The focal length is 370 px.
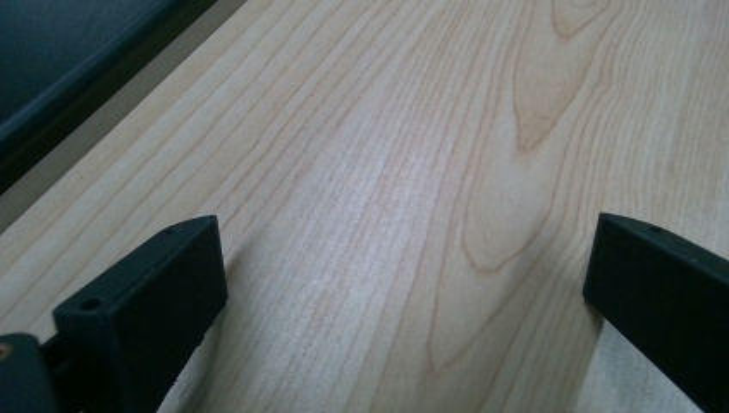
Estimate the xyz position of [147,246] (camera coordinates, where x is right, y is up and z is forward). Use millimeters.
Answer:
(-44, -8, 75)

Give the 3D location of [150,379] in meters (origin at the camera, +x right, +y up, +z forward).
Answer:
(-0.037, -0.030, 0.064)

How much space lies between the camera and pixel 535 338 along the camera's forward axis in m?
0.111

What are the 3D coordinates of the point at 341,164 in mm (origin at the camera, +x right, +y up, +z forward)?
(-9, 16, 138)

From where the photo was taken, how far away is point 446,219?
0.128 m

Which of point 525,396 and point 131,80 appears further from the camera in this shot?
point 131,80

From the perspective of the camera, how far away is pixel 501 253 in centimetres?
12.3

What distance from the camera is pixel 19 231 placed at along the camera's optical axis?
0.411ft

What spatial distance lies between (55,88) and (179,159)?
5.2 centimetres

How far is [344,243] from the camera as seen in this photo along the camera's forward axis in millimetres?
124

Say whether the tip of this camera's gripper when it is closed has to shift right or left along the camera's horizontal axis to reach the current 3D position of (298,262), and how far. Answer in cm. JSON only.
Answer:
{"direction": "left", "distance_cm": 3.1}

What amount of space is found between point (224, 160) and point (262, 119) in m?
0.022

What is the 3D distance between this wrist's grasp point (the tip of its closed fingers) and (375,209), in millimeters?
18

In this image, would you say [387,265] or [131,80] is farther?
[131,80]

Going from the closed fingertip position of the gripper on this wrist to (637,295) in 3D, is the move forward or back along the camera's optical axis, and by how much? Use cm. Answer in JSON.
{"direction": "back", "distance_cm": 3.5}

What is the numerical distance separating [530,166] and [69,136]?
0.175 m

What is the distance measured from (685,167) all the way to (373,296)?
0.412ft

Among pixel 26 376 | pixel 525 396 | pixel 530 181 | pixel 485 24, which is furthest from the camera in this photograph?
pixel 485 24

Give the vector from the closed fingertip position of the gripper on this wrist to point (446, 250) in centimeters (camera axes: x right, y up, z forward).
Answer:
(1.7, -0.7, 0.9)

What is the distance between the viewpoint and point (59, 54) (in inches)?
5.69

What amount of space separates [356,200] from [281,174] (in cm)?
2.9

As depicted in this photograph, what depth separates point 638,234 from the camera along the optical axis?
0.077 meters

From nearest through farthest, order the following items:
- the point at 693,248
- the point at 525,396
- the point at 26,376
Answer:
the point at 26,376
the point at 693,248
the point at 525,396

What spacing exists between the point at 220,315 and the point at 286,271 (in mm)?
23

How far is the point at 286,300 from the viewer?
11.6 centimetres

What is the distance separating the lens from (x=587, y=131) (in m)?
0.144

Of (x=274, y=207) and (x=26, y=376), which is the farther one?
(x=274, y=207)
